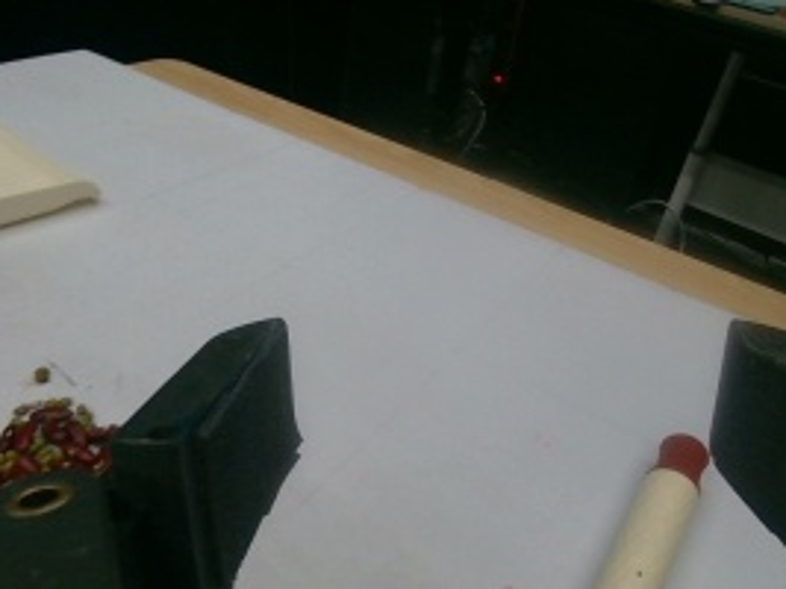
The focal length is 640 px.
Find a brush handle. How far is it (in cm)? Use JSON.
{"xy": [634, 572], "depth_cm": 22.9}
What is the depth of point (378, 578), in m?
0.231
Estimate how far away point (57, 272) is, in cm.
34.2
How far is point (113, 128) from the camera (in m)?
0.491
